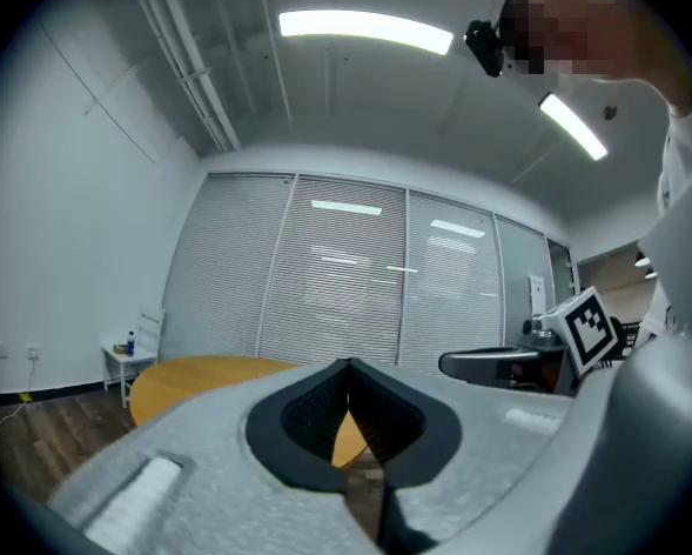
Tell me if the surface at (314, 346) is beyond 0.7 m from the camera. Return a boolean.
true
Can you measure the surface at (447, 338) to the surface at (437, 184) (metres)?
roughly 1.60 m
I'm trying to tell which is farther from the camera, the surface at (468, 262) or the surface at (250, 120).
the surface at (250, 120)
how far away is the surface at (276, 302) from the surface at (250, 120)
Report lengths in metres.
roughly 2.49 m
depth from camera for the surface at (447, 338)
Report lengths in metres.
roughly 1.38 m
